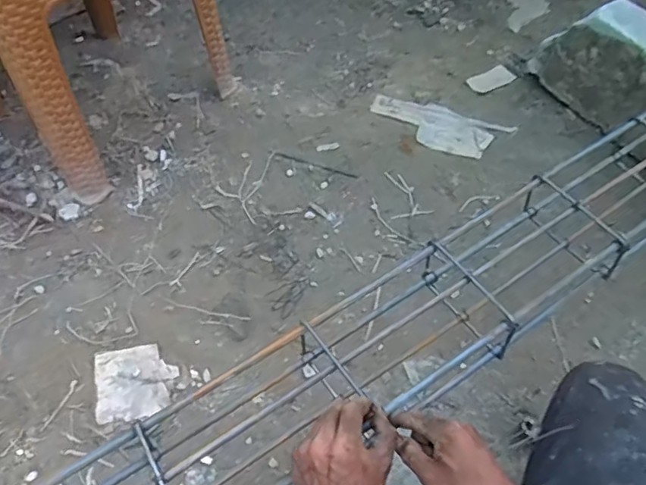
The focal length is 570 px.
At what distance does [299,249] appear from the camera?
1.03 meters

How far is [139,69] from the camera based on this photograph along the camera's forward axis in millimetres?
1334

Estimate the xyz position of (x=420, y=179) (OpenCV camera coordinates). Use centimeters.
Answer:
(19.1, -12.4, 110.6)

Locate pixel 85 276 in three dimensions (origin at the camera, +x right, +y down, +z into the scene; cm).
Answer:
(-42.1, 6.0, 100.2)

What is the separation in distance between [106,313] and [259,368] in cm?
28.4

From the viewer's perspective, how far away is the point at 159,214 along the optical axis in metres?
1.09

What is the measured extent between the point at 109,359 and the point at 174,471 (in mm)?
428

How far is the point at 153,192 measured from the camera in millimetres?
1120

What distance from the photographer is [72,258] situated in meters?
1.02

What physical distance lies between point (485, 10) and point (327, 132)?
0.59m

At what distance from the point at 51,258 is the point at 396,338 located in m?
0.63

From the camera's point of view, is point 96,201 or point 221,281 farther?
point 96,201

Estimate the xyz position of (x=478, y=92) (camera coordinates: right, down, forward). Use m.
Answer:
(0.342, -0.329, 1.242)

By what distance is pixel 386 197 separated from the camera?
109.3 cm

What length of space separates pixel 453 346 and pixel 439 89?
641 millimetres

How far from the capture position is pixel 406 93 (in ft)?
4.15

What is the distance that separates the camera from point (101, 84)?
1.30 m

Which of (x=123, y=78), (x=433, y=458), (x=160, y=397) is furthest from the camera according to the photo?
(x=123, y=78)

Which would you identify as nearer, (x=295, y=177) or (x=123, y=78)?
(x=295, y=177)

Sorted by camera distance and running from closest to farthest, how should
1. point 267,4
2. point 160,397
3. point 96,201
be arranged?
point 160,397 < point 96,201 < point 267,4

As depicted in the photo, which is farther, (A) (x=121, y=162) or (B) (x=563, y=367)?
(A) (x=121, y=162)

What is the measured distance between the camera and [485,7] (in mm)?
1445

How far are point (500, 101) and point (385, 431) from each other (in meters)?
0.92
